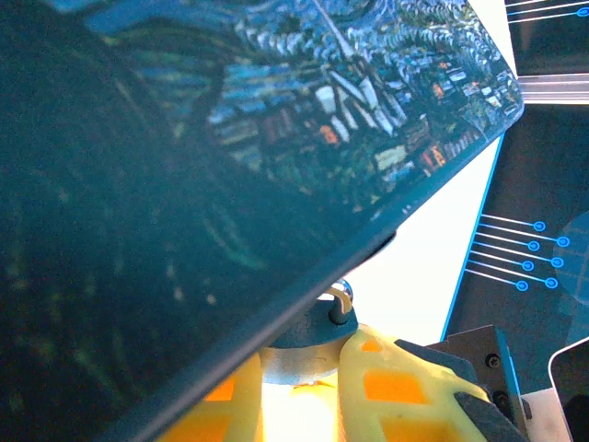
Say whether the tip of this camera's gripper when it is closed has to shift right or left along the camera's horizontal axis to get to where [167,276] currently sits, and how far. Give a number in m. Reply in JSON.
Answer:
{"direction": "left", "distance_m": 0.018}

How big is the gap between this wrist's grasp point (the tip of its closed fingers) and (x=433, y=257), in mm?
443

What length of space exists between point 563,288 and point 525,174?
212 mm

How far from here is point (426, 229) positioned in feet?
1.481

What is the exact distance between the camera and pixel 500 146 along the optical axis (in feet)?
2.265

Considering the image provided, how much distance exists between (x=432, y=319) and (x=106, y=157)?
0.590 metres

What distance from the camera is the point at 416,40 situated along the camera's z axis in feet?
0.264

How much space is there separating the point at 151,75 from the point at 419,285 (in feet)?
1.555

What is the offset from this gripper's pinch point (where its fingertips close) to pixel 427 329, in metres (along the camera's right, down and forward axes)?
(0.203, 0.133, 0.454)

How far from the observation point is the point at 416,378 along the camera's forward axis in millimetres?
66

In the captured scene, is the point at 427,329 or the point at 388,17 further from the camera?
the point at 427,329

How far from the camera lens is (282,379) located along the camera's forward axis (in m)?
0.068

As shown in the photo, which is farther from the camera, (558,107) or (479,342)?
(558,107)

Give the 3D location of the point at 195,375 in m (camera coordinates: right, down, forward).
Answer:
(-0.013, 0.020, 0.045)

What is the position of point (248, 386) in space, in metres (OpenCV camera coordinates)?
(-0.008, 0.031, 0.066)

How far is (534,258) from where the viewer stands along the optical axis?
2.043 ft

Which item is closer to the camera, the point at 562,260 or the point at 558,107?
the point at 562,260

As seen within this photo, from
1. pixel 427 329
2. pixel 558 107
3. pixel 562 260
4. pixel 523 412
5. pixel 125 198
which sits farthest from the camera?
pixel 558 107

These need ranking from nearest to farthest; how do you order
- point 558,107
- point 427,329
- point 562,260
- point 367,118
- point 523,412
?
1. point 367,118
2. point 523,412
3. point 427,329
4. point 562,260
5. point 558,107

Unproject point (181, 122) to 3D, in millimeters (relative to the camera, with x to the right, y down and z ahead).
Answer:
(-16, -14, 51)

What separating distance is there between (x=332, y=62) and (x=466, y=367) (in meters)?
0.136

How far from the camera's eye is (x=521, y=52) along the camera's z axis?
1.996 ft

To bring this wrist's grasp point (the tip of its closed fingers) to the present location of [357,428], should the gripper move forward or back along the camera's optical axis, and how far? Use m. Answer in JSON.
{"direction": "back", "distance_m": 0.036}

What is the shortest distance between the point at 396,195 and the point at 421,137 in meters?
0.016

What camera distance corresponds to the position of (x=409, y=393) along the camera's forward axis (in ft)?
0.202

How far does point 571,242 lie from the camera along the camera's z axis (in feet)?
1.957

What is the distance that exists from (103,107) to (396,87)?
0.178 feet
